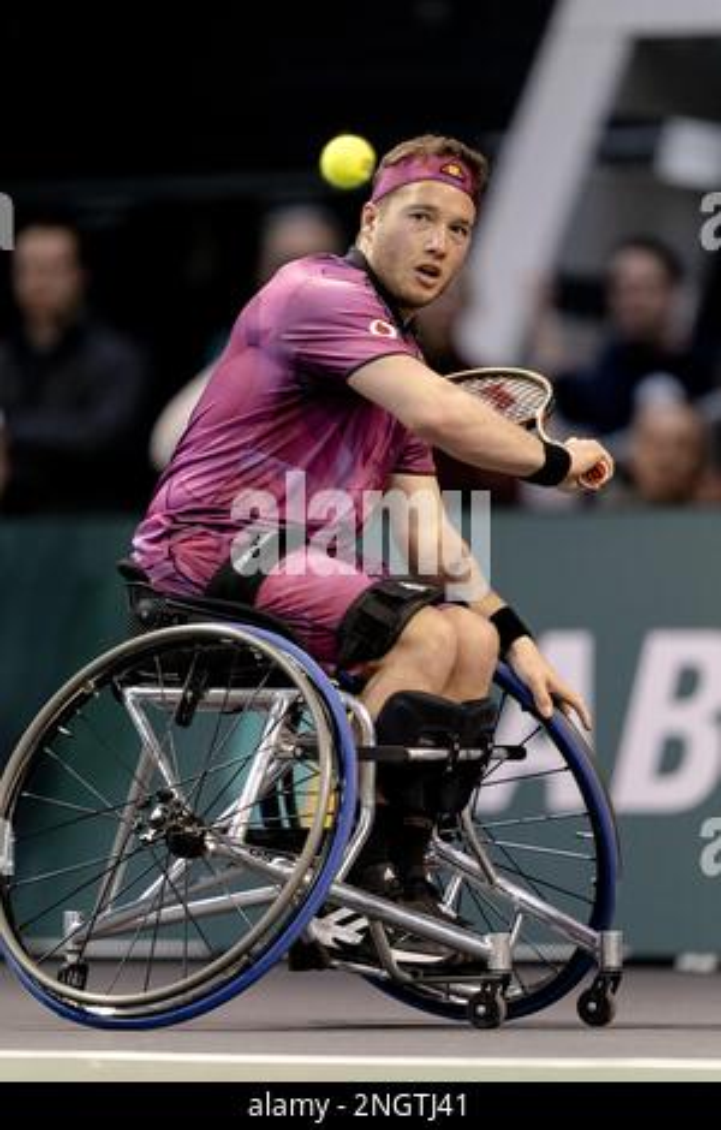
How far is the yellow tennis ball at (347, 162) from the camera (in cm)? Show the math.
Endpoints: (318, 162), (375, 162)
True span: about 12.1 cm
Apparent span = 375 - 318 = 57 px
Focal length: about 3460 px
Distance = focal length * true span / apparent span = 3460 * 12.1 / 57 = 734.5 cm
